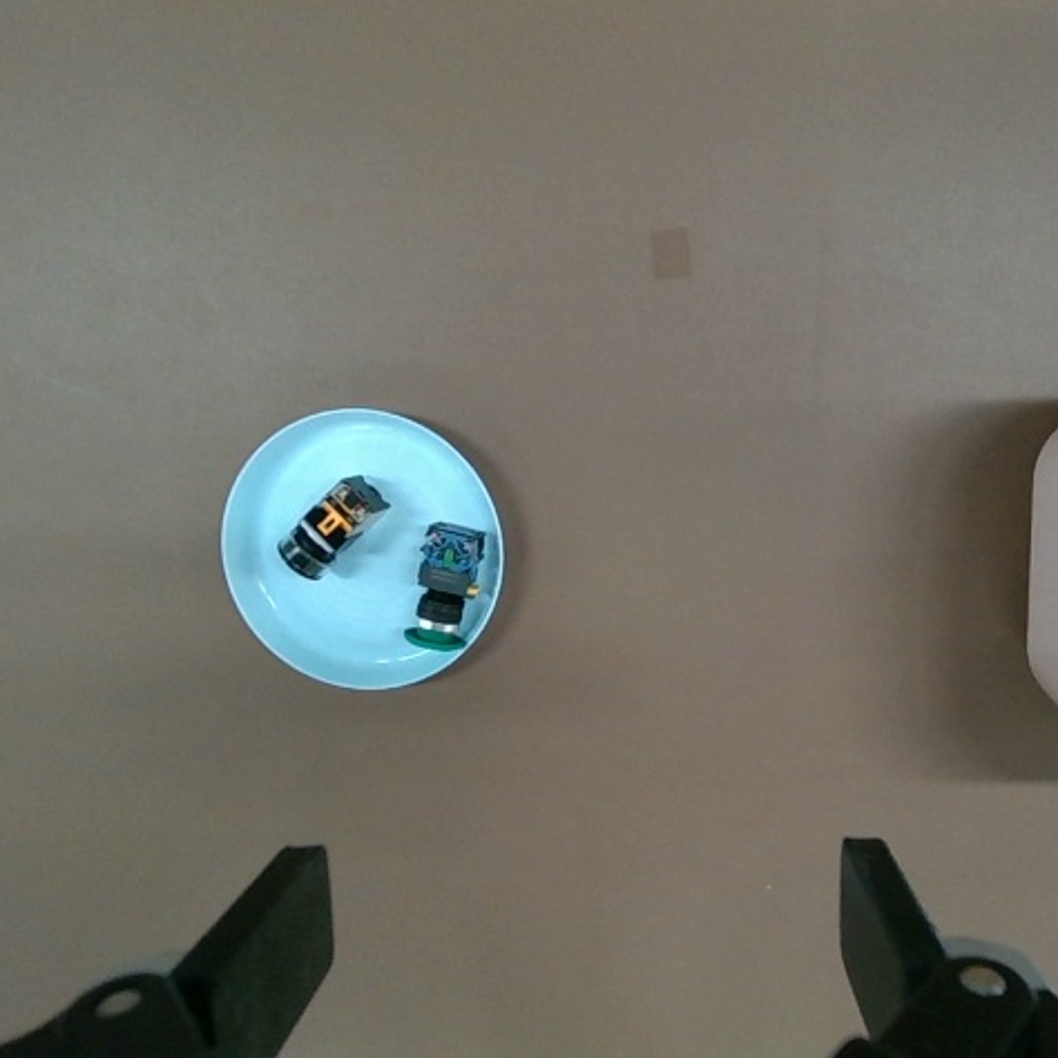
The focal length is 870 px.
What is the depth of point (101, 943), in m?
0.63
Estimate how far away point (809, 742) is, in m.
0.59
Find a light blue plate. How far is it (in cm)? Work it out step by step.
Pixel: (338, 628)
Edges: (362, 411), (362, 688)
Apparent size = 688 - 411 = 277 px
Actual size ≈ 18.2 cm
Distance = focal length × actual size / apparent size = 870 × 18.2 / 277 = 57.2 cm
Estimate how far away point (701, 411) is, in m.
0.55
